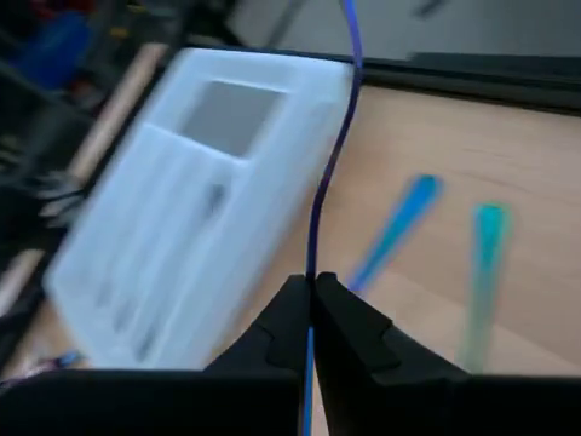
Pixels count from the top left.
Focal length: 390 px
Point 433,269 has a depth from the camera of 30 cm.
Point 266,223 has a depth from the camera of 41 cm.
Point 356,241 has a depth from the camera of 35 cm.
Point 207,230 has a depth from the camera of 45 cm.
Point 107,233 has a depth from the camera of 54 cm.
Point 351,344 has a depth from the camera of 7 cm.
